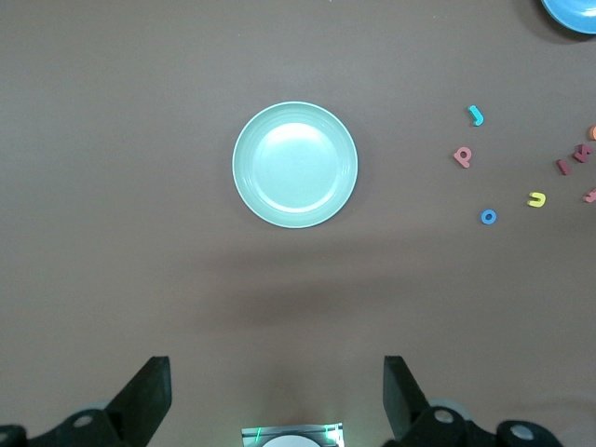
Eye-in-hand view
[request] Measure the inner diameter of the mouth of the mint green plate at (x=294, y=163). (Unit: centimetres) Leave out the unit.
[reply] 18.3
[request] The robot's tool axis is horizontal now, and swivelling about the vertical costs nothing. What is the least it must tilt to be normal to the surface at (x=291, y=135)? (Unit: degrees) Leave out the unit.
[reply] 88
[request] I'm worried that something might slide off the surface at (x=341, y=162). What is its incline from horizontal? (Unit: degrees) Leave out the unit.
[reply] 23
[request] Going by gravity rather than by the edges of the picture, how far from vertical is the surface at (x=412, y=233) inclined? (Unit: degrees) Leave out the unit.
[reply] 90
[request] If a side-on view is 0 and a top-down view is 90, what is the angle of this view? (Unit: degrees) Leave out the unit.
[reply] 80
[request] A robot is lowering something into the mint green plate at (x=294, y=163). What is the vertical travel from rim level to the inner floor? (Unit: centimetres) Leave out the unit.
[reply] 1.6
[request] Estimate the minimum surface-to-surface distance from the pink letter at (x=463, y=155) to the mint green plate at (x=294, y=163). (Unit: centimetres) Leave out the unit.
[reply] 16.1
